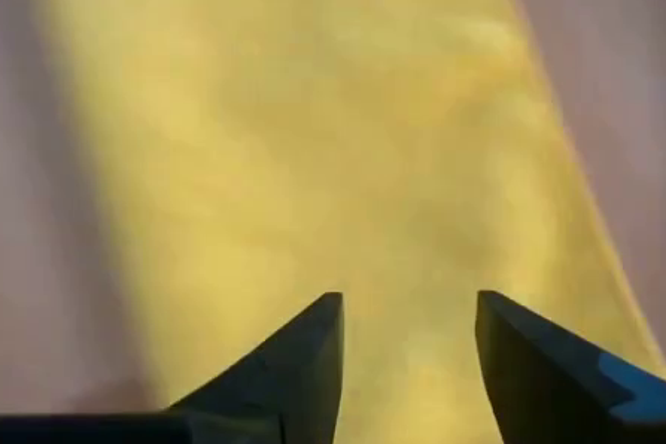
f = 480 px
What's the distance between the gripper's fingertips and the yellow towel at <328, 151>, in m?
Approximately 0.079m

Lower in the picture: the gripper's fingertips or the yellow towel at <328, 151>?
The gripper's fingertips

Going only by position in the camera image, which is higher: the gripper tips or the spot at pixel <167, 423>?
The gripper tips

